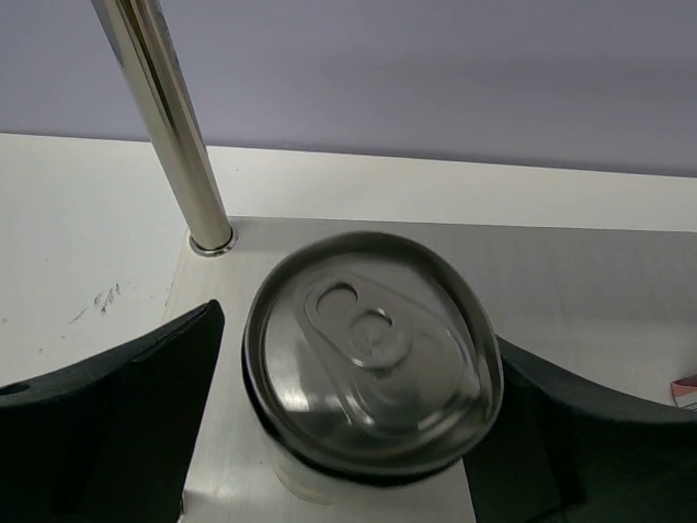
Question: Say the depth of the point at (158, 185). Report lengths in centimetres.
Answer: 38.9 cm

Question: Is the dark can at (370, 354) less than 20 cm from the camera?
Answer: Yes

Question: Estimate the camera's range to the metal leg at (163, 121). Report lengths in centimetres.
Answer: 19.4 cm

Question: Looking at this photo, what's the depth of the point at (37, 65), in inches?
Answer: 14.1 in

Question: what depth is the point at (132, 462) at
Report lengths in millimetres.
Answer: 89 mm

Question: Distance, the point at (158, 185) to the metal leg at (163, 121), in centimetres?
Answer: 21.5 cm

